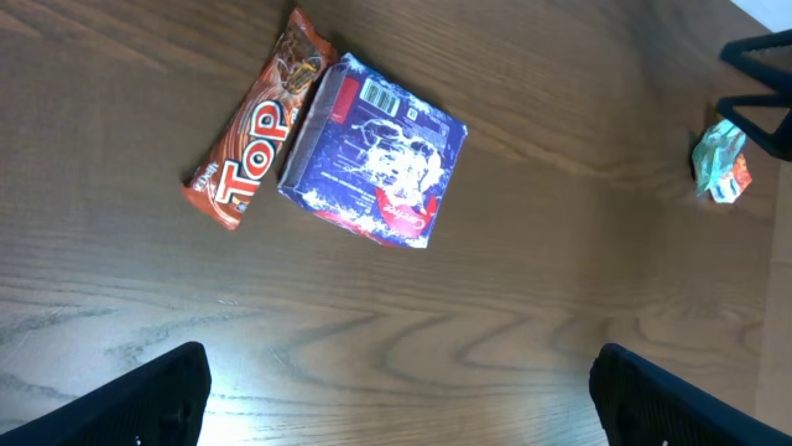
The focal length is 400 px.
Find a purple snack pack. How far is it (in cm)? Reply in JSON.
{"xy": [375, 153], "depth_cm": 31.7}
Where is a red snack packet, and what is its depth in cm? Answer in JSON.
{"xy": [220, 187], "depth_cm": 30.1}
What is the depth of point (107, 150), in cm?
28.6
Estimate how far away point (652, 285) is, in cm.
59.0
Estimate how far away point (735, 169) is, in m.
0.64
